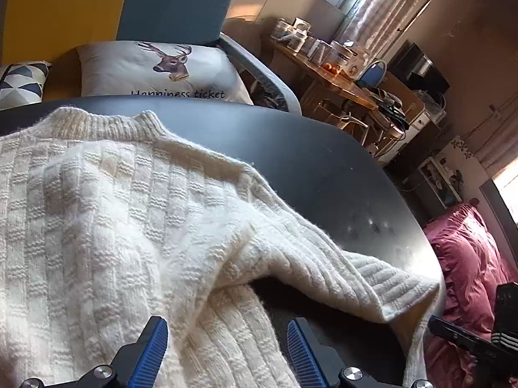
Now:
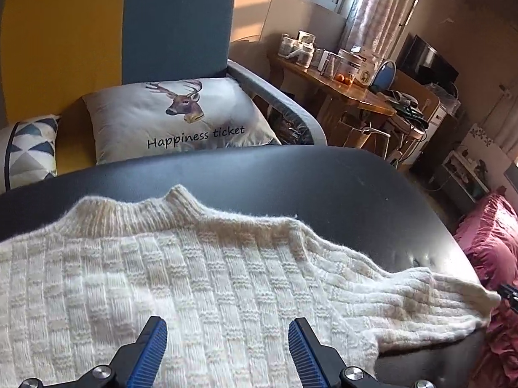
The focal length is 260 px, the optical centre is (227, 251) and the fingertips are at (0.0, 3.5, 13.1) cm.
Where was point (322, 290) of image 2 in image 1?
[257, 227]
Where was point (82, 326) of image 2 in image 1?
[37, 203]
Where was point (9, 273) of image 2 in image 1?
out of view
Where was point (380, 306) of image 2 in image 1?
[319, 267]
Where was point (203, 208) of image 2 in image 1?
[165, 131]
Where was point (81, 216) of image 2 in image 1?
[54, 121]
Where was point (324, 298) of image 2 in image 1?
[258, 235]
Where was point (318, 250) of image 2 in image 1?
[267, 200]
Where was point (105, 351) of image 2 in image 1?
[54, 222]
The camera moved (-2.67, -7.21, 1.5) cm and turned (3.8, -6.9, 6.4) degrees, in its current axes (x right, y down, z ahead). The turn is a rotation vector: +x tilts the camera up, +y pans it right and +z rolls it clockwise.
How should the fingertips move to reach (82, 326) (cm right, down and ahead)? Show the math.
Match in image 1: (37, 203)
Lens distortion: too large to triangulate
Depth by eye ~ 18.6 cm
Right of the camera ~ -12.1 cm
Down from the camera ~ 6.3 cm
From the fingertips = (right, down, depth) - fingertips = (-12.1, 6.3, 18.6) - (0.0, 3.5, 13.1) = (-12.1, 2.8, 5.5) cm
Between the fingers? no
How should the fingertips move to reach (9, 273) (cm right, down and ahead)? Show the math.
Match in image 1: out of view, so can't triangulate
Depth by eye ~ 18.9 cm
Right of the camera ~ -21.5 cm
Down from the camera ~ 2.2 cm
From the fingertips = (right, down, depth) - fingertips = (-21.5, 2.2, 18.9) - (0.0, 3.5, 13.1) = (-21.5, -1.3, 5.8) cm
Between the fingers? no
